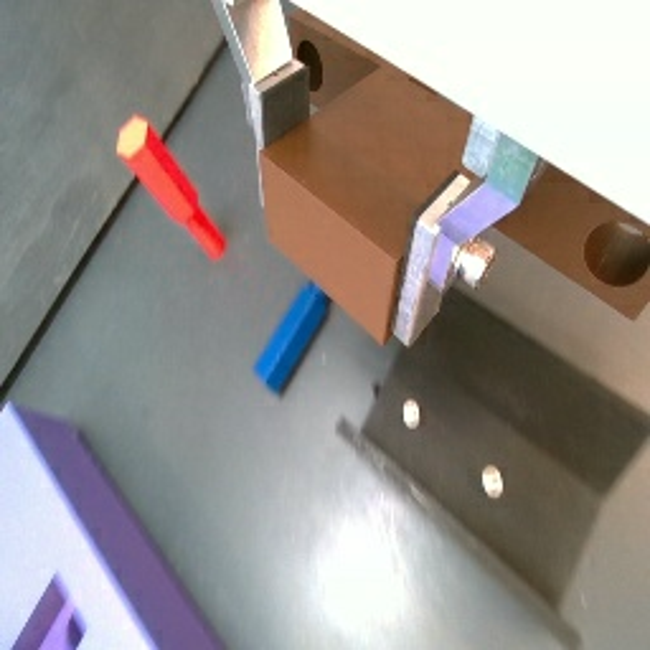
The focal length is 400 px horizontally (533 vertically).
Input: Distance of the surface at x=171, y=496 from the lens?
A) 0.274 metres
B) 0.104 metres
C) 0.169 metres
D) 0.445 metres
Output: A
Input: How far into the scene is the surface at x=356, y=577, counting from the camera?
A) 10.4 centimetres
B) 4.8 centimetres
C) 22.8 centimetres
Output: C
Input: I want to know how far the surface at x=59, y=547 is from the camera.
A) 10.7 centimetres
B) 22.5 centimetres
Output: B
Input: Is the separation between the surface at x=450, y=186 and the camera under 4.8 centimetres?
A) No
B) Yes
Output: A
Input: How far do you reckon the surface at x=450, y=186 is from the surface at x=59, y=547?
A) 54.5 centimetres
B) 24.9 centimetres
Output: B
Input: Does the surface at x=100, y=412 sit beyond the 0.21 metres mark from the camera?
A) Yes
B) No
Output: A
